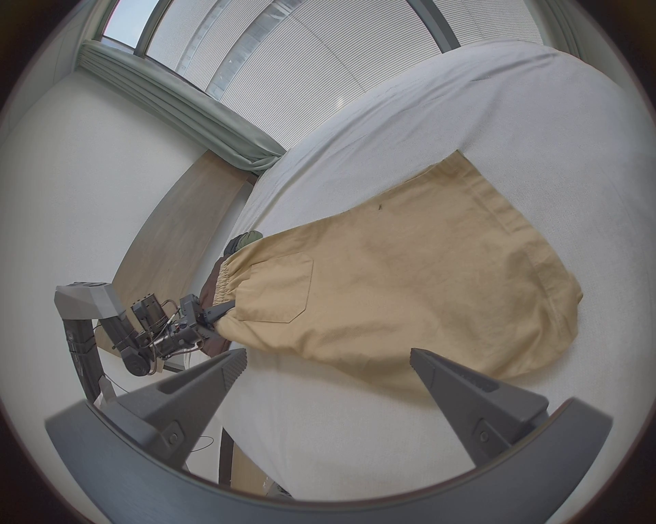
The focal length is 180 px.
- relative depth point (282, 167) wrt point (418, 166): 68.5 cm
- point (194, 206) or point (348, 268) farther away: point (194, 206)
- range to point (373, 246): 22.3 cm
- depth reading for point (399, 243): 20.0 cm
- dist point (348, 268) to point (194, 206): 115.5 cm
